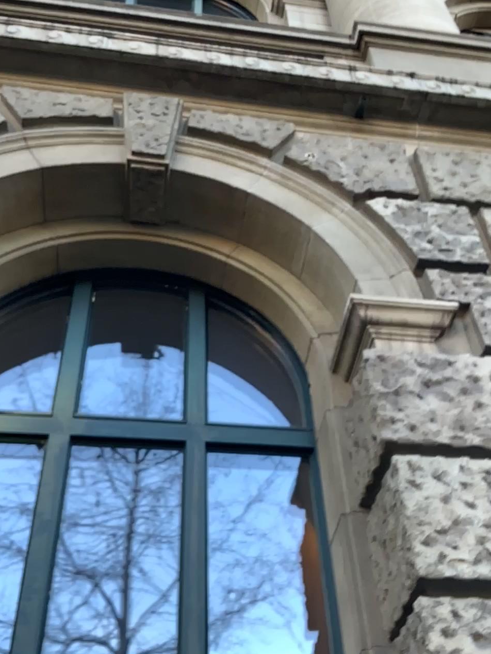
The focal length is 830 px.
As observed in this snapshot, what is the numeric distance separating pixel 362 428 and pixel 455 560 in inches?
30.6

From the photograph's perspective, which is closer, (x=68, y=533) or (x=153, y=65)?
(x=68, y=533)

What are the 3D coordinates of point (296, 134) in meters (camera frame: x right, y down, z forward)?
(0.26, -0.95, 4.13)

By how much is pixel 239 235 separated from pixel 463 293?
113 centimetres

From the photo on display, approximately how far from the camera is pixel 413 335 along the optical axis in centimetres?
318

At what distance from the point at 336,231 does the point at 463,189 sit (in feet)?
2.54

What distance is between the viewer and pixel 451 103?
4.43 m

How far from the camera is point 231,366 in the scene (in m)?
4.63

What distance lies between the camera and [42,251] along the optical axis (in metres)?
3.76

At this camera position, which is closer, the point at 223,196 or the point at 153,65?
the point at 223,196

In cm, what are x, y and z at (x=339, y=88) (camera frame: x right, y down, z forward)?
(49, -124, 436)

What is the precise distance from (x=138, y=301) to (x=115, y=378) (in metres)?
0.71

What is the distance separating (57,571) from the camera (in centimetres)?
293

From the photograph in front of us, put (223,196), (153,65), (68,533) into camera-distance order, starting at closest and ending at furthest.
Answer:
(68,533) < (223,196) < (153,65)

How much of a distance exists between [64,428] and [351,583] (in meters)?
1.30

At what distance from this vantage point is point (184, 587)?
2.87 m

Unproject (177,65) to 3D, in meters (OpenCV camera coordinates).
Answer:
(-0.34, -1.31, 4.26)

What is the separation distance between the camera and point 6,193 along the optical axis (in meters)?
3.68

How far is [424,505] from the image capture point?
2.49 m

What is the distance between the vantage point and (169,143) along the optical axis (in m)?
4.01

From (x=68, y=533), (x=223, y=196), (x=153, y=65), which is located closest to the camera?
(x=68, y=533)

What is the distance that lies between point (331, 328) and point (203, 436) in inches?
28.6
